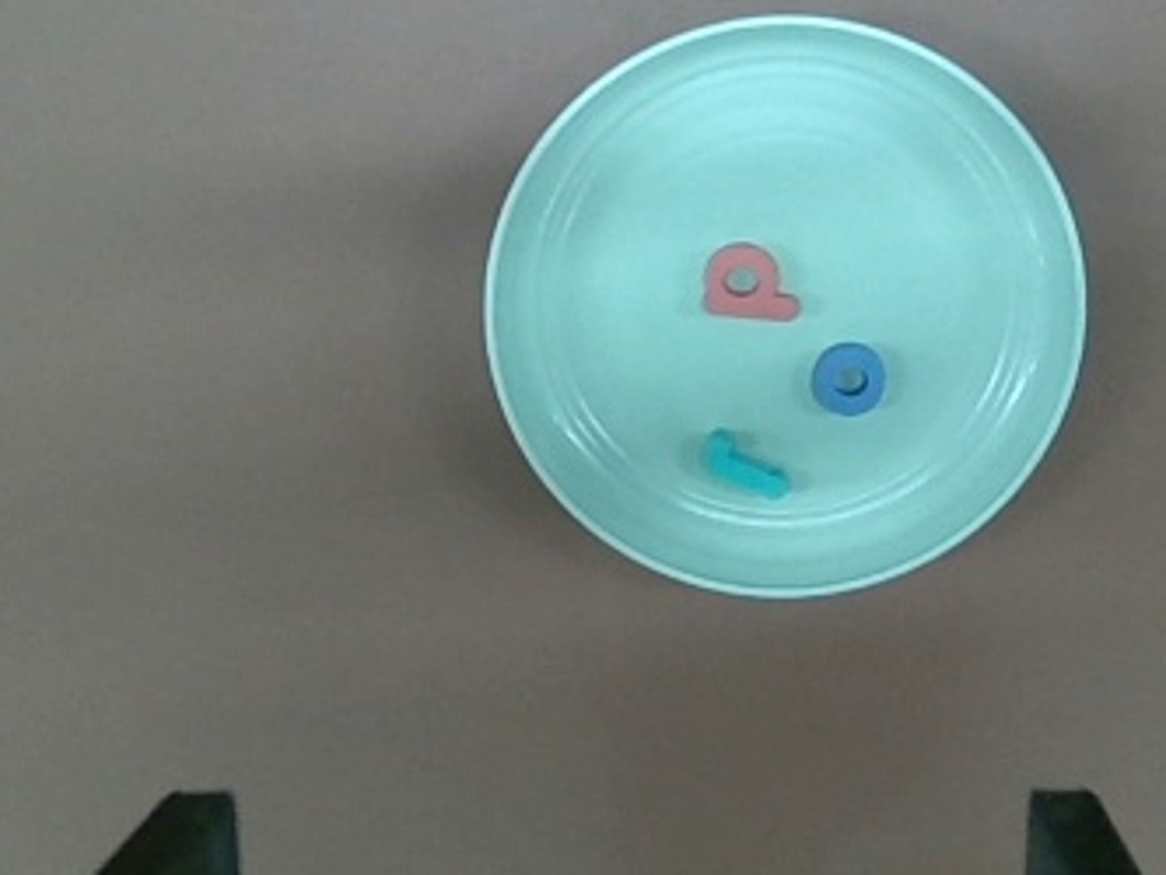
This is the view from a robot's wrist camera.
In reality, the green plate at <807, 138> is 19.7 centimetres wide.
